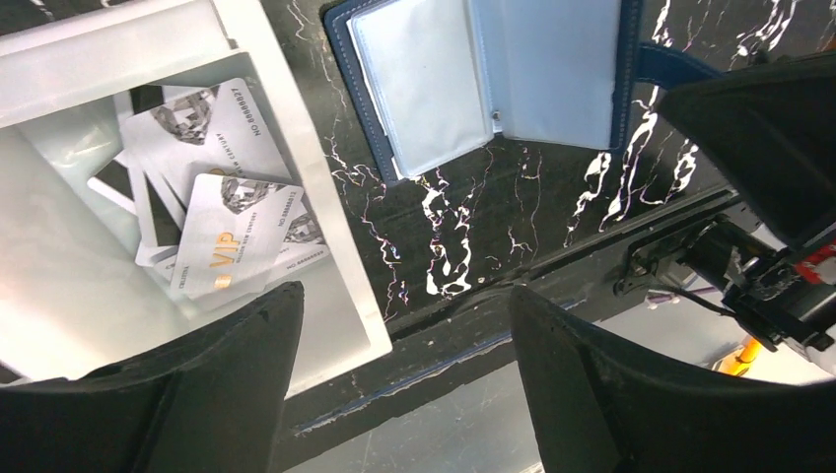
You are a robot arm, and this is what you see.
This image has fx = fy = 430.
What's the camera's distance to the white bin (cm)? 22.0 centimetres
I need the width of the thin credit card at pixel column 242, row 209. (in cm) 5.3 centimetres
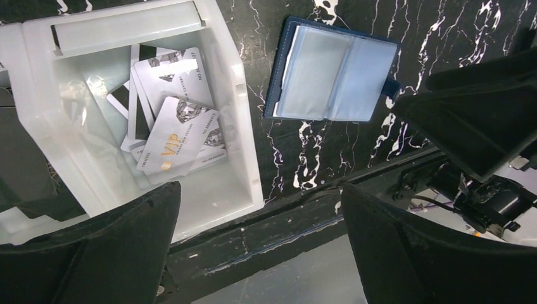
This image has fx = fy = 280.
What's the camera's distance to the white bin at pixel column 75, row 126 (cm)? 16.5 centimetres
